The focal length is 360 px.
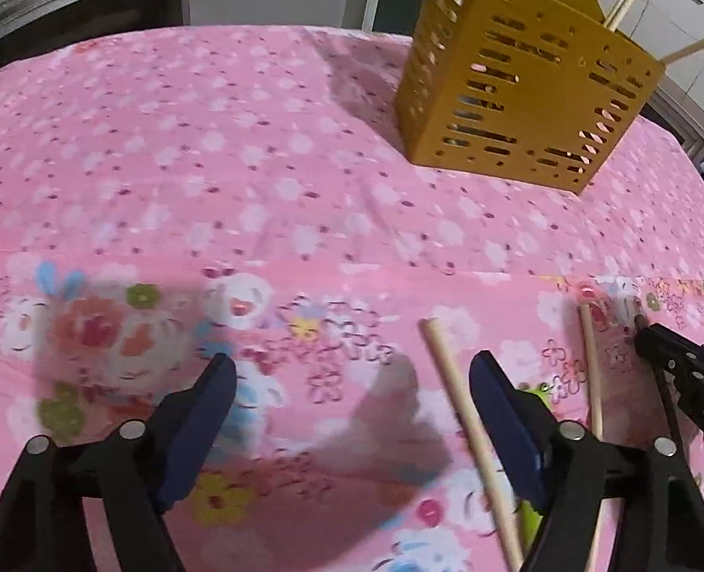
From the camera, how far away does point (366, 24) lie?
979mm

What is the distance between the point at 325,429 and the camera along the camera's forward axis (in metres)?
0.132

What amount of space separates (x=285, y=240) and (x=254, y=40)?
0.761 ft

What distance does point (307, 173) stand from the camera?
0.193 m

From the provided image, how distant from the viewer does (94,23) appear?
20.28 inches

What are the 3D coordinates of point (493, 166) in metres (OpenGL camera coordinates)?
(0.094, 0.078, -0.218)

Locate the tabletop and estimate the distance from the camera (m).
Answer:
(234, 155), 0.190 m

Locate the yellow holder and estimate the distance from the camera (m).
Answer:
(521, 84), 0.162 m

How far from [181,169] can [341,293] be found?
0.376 ft

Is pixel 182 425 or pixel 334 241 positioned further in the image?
pixel 334 241

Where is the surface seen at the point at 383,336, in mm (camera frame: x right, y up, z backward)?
(14, -22, -155)

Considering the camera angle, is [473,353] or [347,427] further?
[473,353]

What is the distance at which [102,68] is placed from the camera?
22.3cm

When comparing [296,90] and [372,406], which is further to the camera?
[296,90]

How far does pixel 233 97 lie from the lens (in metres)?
0.219

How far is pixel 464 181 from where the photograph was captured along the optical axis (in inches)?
8.47

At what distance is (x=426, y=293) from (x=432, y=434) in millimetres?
66

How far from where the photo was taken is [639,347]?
0.574ft

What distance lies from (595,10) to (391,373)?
0.956 ft
